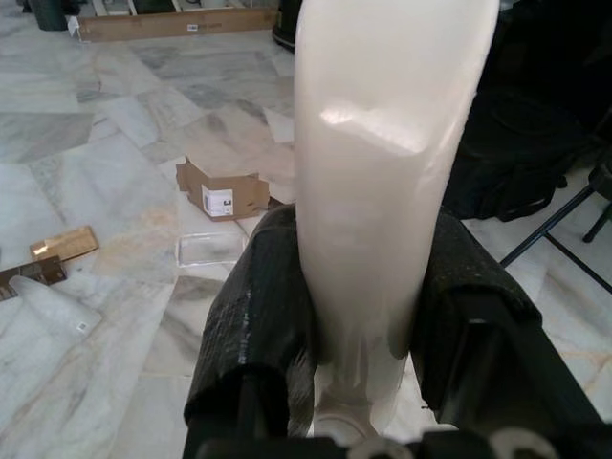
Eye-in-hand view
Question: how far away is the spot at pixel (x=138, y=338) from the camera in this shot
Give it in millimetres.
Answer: approx. 835 mm

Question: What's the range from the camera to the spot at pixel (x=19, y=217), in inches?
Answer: approx. 40.4 in

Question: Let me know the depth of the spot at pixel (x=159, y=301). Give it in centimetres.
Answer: approx. 89.8 cm

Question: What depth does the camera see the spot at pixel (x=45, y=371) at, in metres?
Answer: approx. 0.769 m

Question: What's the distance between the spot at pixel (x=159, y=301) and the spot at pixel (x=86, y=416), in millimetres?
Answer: approx. 261 mm

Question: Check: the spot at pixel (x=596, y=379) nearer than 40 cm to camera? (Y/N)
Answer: N

